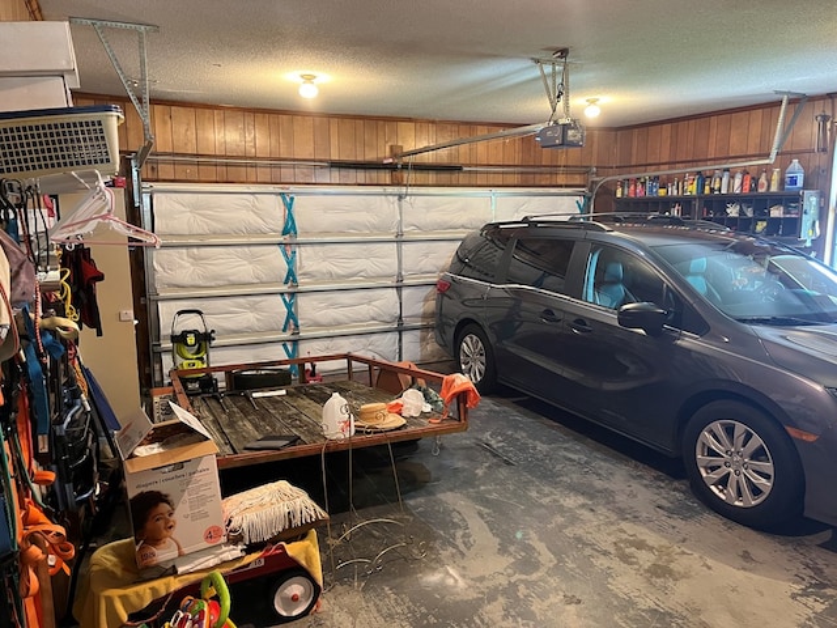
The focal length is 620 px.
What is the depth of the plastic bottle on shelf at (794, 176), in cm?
597.3
